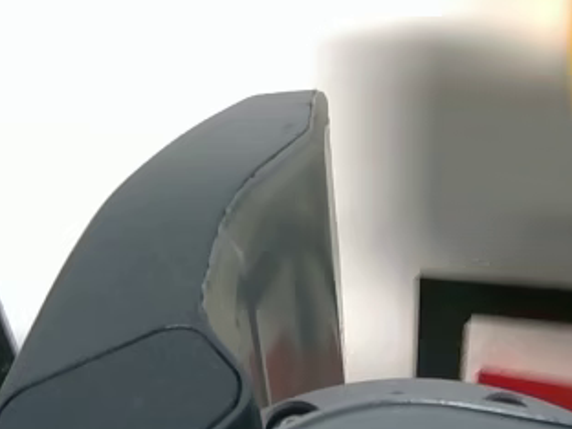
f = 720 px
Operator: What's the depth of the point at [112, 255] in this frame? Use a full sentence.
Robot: The point at [112, 255] lies at roughly 0.088 m from the camera.
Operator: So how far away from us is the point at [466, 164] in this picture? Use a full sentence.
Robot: In camera coordinates, the point at [466, 164] has a depth of 0.215 m.
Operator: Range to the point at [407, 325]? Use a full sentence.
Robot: In this image, the depth of the point at [407, 325] is roughly 0.257 m.
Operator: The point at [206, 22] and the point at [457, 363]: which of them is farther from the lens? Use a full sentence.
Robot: Of the point at [206, 22] and the point at [457, 363], the more distant from the viewpoint is the point at [457, 363].
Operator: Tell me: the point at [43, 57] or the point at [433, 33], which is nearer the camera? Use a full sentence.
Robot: Of the point at [43, 57] and the point at [433, 33], the lower depth value goes to the point at [433, 33].
